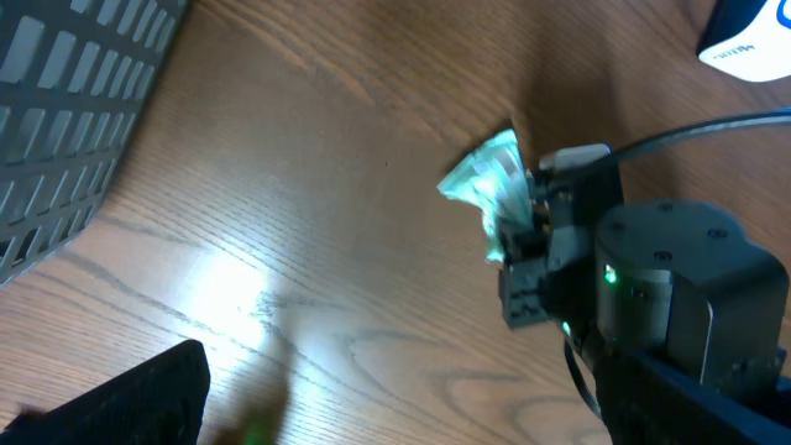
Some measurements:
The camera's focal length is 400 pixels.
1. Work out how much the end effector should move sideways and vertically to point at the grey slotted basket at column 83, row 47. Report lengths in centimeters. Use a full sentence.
Lining up the fingers on the grey slotted basket means moving them 15.1 cm left and 6.4 cm up.
